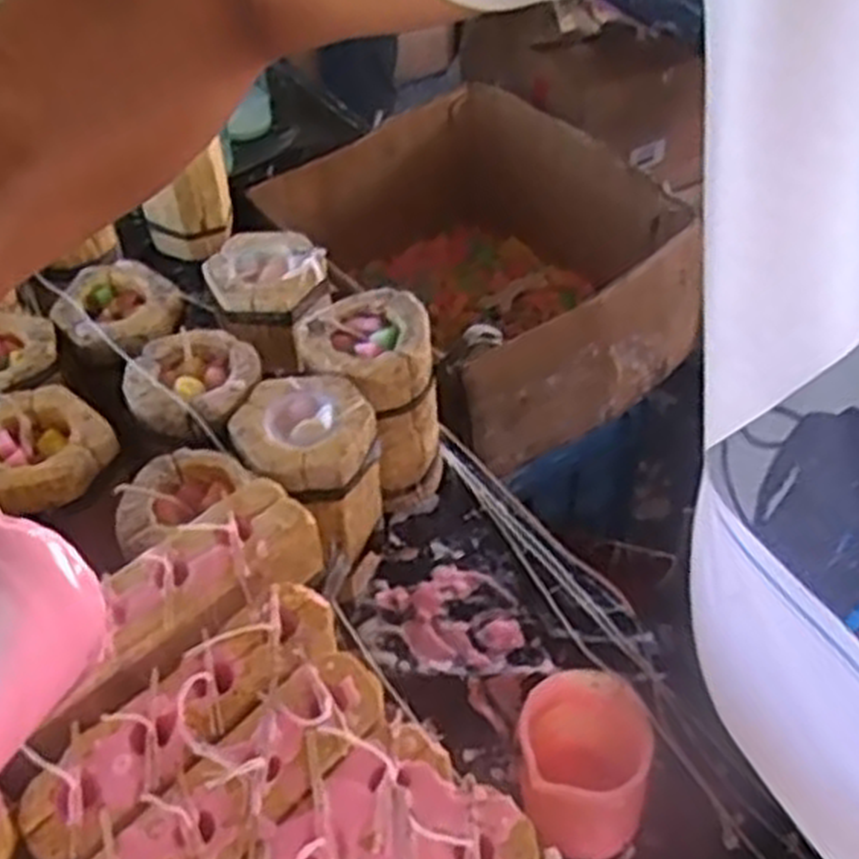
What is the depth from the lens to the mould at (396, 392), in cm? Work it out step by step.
Edges: (327, 304), (433, 491)
Actual size parallel to the image plane ≈ 16.9 cm
Size in pixels = √((433 - 327)² + (491 - 304)²) = 215 px
Focal length ≈ 960 px
Depth = focal length × actual size / size in pixels = 960 × 16.9 / 215 = 75.5 cm
